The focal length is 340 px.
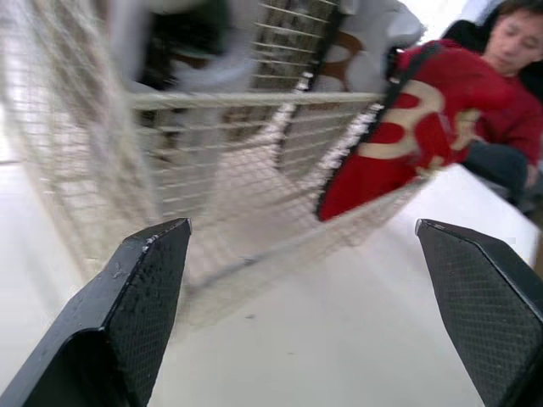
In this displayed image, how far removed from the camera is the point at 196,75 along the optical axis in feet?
0.44

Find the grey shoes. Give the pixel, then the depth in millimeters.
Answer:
(170, 50), 127 millimeters

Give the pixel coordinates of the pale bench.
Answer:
(338, 340)

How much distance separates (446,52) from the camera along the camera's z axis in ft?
0.74

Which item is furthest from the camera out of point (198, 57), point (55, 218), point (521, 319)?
point (55, 218)

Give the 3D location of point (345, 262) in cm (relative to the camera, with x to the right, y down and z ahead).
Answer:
(7.3, 5.9, 33.1)

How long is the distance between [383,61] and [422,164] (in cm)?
8.0

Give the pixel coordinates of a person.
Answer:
(515, 50)

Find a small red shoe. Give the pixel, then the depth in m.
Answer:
(400, 144), 0.238 m

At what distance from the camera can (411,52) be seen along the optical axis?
233 mm

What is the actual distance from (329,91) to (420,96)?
0.07m

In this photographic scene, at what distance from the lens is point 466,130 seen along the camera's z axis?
23.1 centimetres

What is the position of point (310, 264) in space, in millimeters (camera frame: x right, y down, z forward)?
(35, 56, 306)

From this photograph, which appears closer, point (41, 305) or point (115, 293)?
point (115, 293)

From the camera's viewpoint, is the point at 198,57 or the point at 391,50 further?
the point at 391,50

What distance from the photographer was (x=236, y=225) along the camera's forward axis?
0.30 m

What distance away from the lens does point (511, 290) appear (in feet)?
0.20

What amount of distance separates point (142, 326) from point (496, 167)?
962 millimetres

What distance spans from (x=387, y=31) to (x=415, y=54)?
0.084 feet

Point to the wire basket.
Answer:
(255, 100)

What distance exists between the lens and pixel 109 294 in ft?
0.20

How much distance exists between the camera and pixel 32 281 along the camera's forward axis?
0.623 feet
